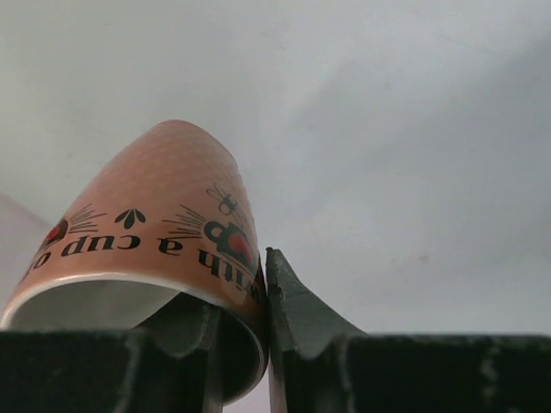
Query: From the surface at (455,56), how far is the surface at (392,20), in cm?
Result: 4.2
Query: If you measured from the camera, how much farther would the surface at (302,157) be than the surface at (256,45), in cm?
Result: 6.4
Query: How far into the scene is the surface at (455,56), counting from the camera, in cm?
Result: 24.8
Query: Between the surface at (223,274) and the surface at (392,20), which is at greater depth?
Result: surface at (392,20)
